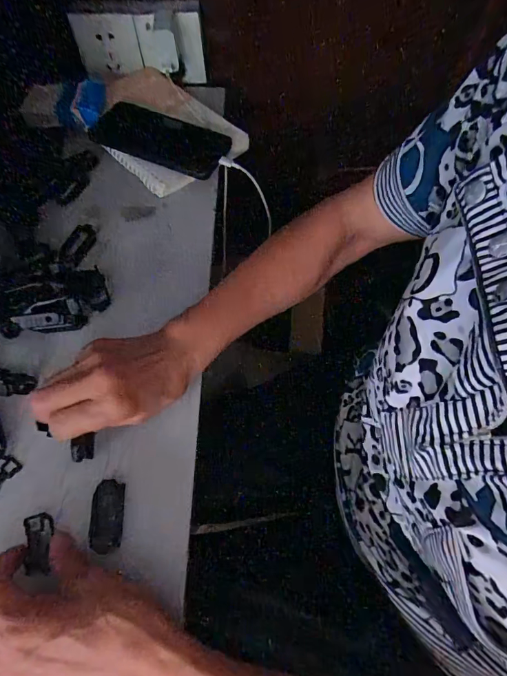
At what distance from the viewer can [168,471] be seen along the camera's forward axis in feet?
1.119

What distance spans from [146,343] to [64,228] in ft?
0.635

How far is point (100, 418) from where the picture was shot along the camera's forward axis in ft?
0.943

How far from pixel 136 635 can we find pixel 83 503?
110 mm

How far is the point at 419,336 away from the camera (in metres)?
0.244

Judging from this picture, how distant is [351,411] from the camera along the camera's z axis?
0.430 meters

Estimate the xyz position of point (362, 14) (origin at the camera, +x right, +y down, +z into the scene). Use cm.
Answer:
(8.7, -25.9, 32.3)

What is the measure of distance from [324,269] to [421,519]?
0.771ft

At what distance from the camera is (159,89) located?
555 millimetres

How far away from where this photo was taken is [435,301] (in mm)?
238

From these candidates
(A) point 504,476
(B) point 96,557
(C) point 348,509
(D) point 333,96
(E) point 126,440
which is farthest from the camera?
(D) point 333,96

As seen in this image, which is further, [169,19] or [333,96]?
[169,19]

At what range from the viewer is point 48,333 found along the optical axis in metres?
0.384

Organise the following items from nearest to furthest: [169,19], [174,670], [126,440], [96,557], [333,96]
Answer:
[174,670] < [96,557] < [126,440] < [333,96] < [169,19]

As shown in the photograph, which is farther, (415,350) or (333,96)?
(333,96)

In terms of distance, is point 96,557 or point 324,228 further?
point 324,228

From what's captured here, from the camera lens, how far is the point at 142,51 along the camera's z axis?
539 millimetres

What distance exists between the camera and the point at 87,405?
0.290 m

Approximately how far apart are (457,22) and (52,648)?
57.8 cm

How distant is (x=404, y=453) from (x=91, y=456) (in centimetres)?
24.5

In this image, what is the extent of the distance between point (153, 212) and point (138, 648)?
400mm

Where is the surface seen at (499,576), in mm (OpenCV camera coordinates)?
(115, 112, 192)

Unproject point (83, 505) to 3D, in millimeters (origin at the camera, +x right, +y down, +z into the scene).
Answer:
(-134, 132, 318)
